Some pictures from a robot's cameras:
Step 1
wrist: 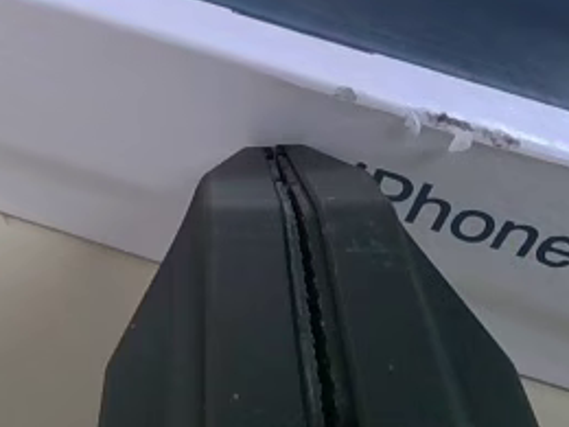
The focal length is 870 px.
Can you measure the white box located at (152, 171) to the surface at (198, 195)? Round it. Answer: My estimate is 3 cm.
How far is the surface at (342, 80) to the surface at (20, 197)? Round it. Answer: Around 5 cm, point to point.
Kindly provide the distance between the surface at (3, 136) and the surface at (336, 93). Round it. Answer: roughly 5 cm
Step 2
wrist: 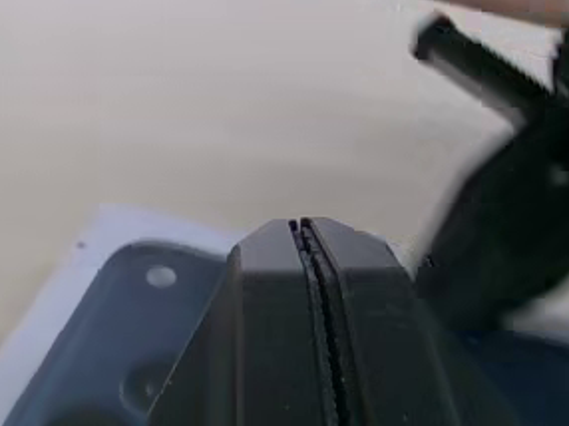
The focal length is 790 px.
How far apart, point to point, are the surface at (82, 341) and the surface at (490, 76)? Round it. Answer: Approximately 12 cm.
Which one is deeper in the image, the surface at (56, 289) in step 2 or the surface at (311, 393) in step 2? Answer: The more distant is the surface at (56, 289) in step 2.
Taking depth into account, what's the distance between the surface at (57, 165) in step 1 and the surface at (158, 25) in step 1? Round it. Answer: That's roughly 3 cm.
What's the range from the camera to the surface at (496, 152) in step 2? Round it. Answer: I'd estimate 18 cm.
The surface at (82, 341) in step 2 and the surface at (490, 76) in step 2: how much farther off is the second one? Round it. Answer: That's about 4 cm.
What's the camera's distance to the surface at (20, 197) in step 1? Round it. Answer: It's about 12 cm away.
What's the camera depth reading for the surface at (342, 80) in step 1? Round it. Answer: About 9 cm from the camera.
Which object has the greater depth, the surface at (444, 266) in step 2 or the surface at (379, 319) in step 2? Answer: Looks like the surface at (444, 266) in step 2.
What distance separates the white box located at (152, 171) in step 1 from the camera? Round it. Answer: The camera is 11 cm from the white box located at (152, 171) in step 1.
